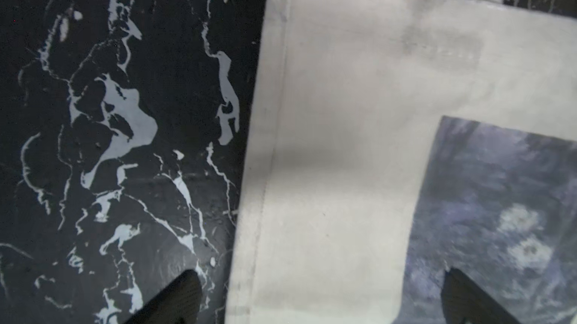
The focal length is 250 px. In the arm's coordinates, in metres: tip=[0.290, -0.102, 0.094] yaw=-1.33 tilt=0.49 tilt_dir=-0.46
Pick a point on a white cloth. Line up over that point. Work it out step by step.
White cloth: pixel (382, 56)
Going straight down, the gripper lands at: (291, 220)
Error right in the image ≈ 0.045 m
Error up in the image ≈ 0.089 m
Image right, in the arm's axes = (cos(yaw), sin(yaw)) = (cos(-1.33), sin(-1.33)) = (0.238, -0.971)
Image up, in the arm's axes = (-sin(yaw), cos(yaw)) = (0.971, 0.238)
Move = error right × image right + error up × image up = 0.045 × (0.238, -0.971) + 0.089 × (0.971, 0.238) = (0.097, -0.023) m
Target = tip + move = (0.290, -0.102) + (0.097, -0.023) = (0.387, -0.125) m
Distance to move = √(0.097² + (-0.023)²) = 0.100 m
Lined up already (within 0.02 m)? 0.100 ≥ 0.02, so no
